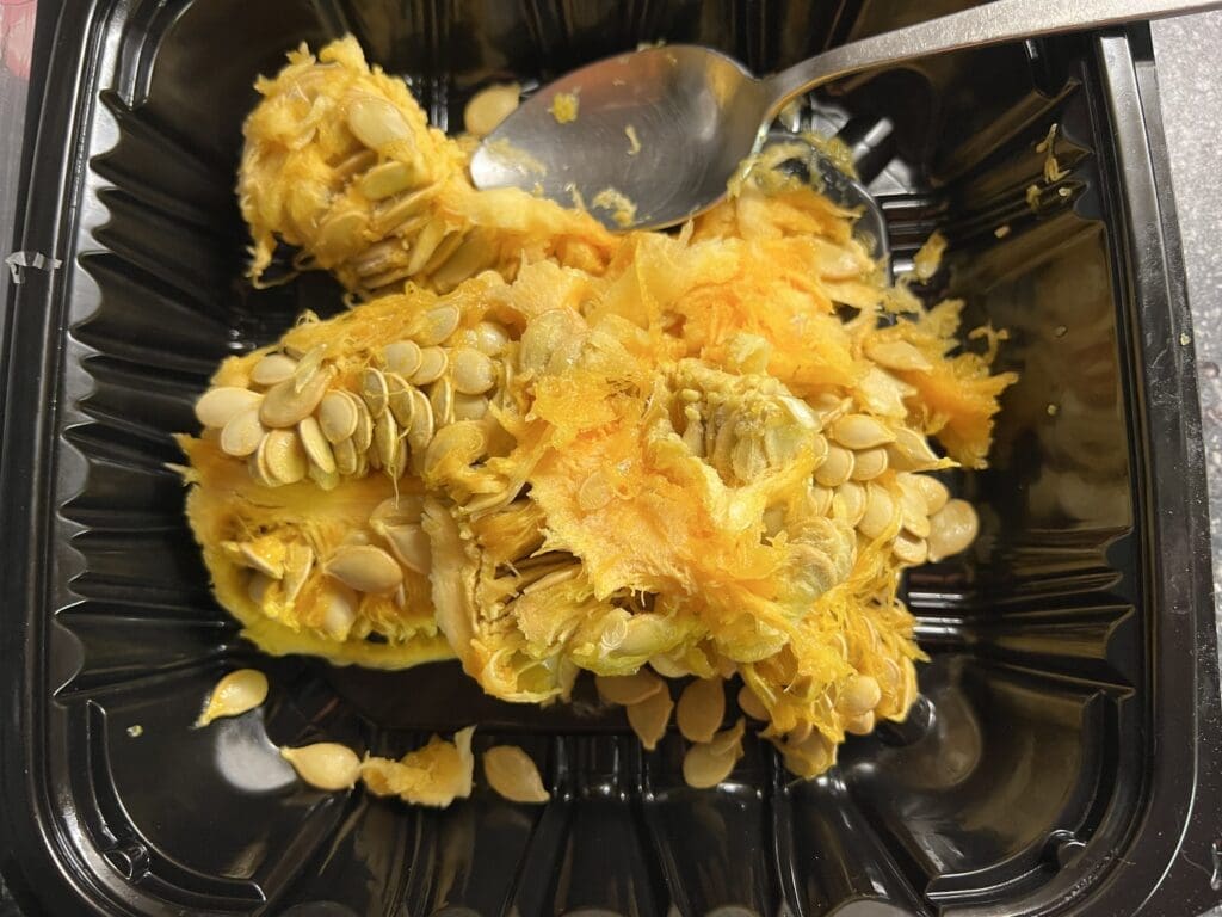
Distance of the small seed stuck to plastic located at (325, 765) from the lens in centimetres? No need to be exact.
roughly 23 cm

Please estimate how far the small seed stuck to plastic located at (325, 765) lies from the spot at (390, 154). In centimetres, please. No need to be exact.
roughly 13 cm

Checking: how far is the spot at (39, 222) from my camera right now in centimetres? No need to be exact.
roughly 20 cm

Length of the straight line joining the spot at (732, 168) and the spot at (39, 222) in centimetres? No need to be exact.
roughly 14 cm

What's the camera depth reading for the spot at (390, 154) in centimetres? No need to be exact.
roughly 22 cm

